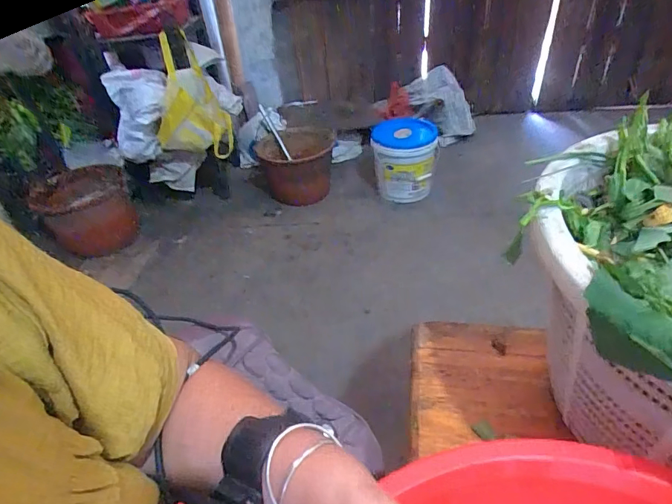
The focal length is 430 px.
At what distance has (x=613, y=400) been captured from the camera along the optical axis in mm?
359

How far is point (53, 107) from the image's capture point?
5.246 ft

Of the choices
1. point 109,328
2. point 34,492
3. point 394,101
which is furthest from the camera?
point 394,101

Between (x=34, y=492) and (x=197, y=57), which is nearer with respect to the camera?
(x=34, y=492)

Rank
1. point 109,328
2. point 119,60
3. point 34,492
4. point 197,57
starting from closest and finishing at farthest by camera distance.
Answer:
point 34,492, point 109,328, point 119,60, point 197,57

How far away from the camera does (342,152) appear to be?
2027 mm

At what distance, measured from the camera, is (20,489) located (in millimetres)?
190

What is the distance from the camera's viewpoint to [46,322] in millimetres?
230

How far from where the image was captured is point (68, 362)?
0.239m

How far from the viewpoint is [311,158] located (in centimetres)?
174.4

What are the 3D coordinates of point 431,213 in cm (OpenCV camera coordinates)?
(38.2, -15.3, 171.9)

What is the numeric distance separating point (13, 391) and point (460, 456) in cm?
27.5

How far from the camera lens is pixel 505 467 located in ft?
0.998

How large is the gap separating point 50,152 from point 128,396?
1.782 metres

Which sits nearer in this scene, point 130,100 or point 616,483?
point 616,483

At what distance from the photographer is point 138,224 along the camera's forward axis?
5.892 ft

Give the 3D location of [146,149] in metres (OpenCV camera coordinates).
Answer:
(-0.711, -0.382, 1.608)

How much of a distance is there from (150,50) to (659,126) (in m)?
1.445

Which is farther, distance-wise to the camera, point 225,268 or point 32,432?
point 225,268

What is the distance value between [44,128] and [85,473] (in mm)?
1824

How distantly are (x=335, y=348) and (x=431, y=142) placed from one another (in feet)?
3.224

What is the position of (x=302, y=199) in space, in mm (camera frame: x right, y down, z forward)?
(-144, -223, 1832)

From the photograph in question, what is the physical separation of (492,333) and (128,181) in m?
1.611
